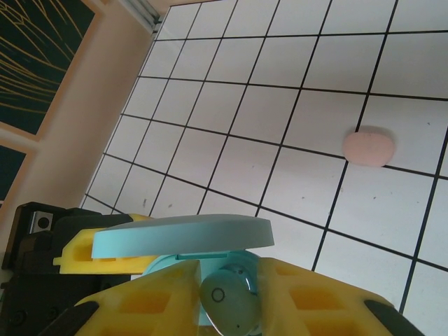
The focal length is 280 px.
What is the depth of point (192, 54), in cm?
59.1
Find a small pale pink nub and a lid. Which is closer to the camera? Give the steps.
Small pale pink nub: at (372, 150), depth ≈ 34.4 cm
Lid: at (199, 234), depth ≈ 7.0 cm
Comparison: 7.0 < 34.4
Closer: lid
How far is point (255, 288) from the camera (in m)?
0.089
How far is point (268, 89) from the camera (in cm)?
47.2
